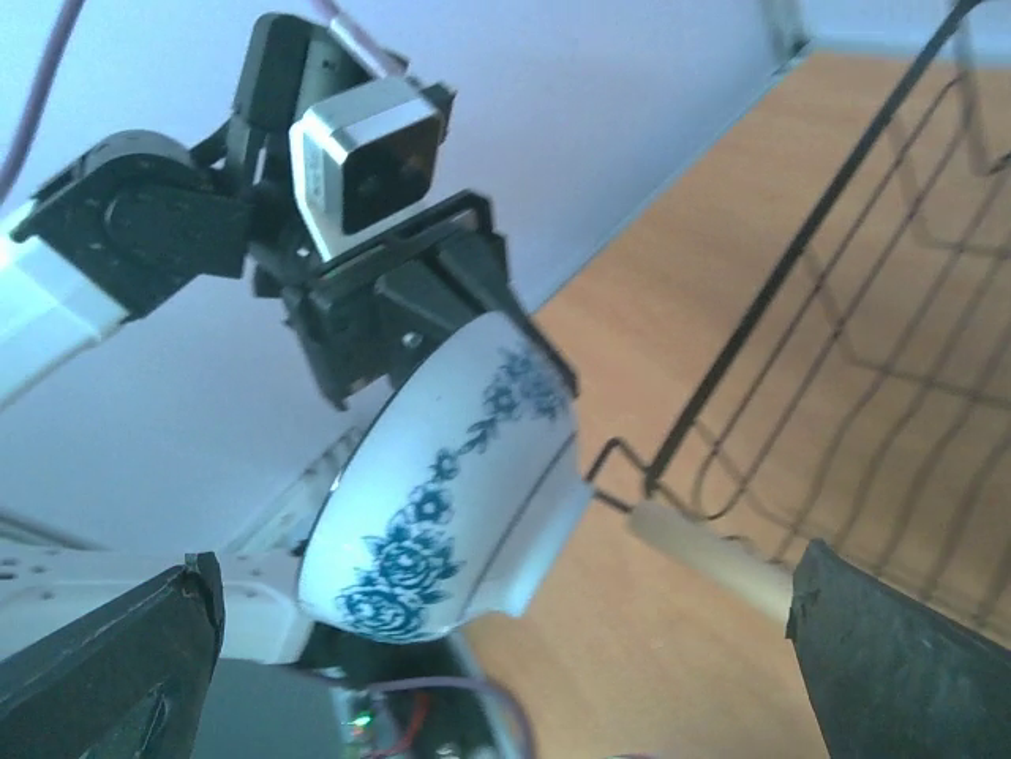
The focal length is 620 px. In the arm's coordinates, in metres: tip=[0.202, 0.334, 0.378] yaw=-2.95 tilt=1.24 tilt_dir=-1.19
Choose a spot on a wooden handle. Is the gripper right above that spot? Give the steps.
Wooden handle: pixel (763, 584)
Where the gripper would land: below the image
Gap right in the image ≈ 0.019 m
Gap up in the image ≈ 0.061 m
Image right, in the arm's axes = (cos(yaw), sin(yaw)) = (cos(-2.95), sin(-2.95)) = (-0.982, -0.190)
Image up, in the arm's axes = (-sin(yaw), cos(yaw)) = (0.190, -0.982)
Move = gap right × image right + gap up × image up = 0.019 × (-0.982, -0.190) + 0.061 × (0.190, -0.982) = (-0.007, -0.064) m
Goal = tip + move = (0.202, 0.334) + (-0.007, -0.064) = (0.195, 0.270) m
Distance to move = √((-0.007)² + (-0.064)²) = 0.064 m
Lined up (within 0.02 m)? 0.064 ≥ 0.02, so no
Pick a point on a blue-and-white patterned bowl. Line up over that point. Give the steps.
Blue-and-white patterned bowl: pixel (458, 502)
Where the gripper would land: below the image
Gap right in the image ≈ -0.034 m
Gap up in the image ≈ 0.045 m
Image right, in the arm's axes = (cos(yaw), sin(yaw)) = (cos(-2.95), sin(-2.95)) = (-0.982, -0.190)
Image up, in the arm's axes = (-sin(yaw), cos(yaw)) = (0.190, -0.982)
Move = gap right × image right + gap up × image up = -0.034 × (-0.982, -0.190) + 0.045 × (0.190, -0.982) = (0.042, -0.038) m
Goal = tip + move = (0.202, 0.334) + (0.042, -0.038) = (0.244, 0.296) m
Distance to move = √(0.042² + (-0.038)²) = 0.057 m
Lined up already (within 0.02 m)? 0.057 ≥ 0.02, so no
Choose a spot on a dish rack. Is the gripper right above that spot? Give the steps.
Dish rack: pixel (847, 419)
Where the gripper would land: below the image
Gap right in the image ≈ 0.089 m
Gap up in the image ≈ 0.243 m
Image right, in the arm's axes = (cos(yaw), sin(yaw)) = (cos(-2.95), sin(-2.95)) = (-0.982, -0.190)
Image up, in the arm's axes = (-sin(yaw), cos(yaw)) = (0.190, -0.982)
Move = gap right × image right + gap up × image up = 0.089 × (-0.982, -0.190) + 0.243 × (0.190, -0.982) = (-0.041, -0.256) m
Goal = tip + move = (0.202, 0.334) + (-0.041, -0.256) = (0.161, 0.078) m
Distance to move = √((-0.041)² + (-0.256)²) = 0.259 m
Lined up (within 0.02 m)? 0.259 ≥ 0.02, so no
